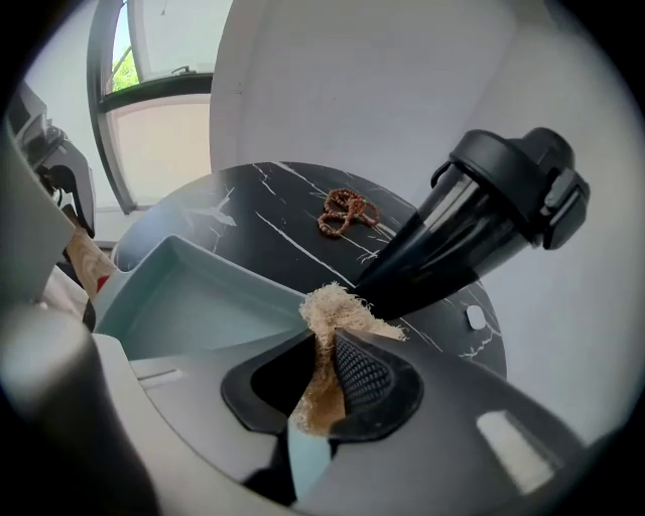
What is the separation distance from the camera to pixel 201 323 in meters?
0.106

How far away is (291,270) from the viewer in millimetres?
174

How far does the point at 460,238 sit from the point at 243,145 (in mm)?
673

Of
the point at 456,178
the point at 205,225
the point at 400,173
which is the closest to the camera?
the point at 456,178

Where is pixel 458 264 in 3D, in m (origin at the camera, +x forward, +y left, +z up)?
(0.085, -0.093, -0.007)

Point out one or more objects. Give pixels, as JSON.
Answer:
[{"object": "brown bead bracelet", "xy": [345, 213]}, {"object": "black lidded bottle", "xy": [474, 237]}]

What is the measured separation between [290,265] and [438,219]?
153mm

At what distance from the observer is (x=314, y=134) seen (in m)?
0.490

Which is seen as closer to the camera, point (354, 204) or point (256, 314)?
point (256, 314)

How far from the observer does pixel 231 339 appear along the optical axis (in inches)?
4.30

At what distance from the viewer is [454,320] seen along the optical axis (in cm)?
20.4

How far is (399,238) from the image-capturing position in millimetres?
130

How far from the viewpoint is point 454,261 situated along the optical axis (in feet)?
0.284

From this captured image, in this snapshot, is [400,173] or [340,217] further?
[400,173]

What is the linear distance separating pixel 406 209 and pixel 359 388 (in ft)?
1.541

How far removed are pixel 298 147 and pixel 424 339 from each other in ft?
2.222

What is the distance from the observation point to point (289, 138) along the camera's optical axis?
48.4 cm

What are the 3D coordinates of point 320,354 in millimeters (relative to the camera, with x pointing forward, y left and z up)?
(102, 2, -75)
